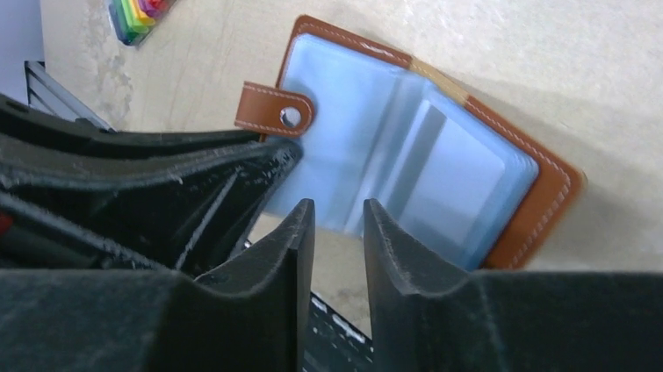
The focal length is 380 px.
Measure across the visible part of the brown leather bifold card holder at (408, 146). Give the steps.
True span ≈ 14.3 cm
Edges: (242, 96), (560, 218)
Span in pixels = √((560 - 242)² + (218 - 96)²) = 341 px
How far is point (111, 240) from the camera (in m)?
0.134
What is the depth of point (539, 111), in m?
0.152
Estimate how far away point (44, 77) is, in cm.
51.7
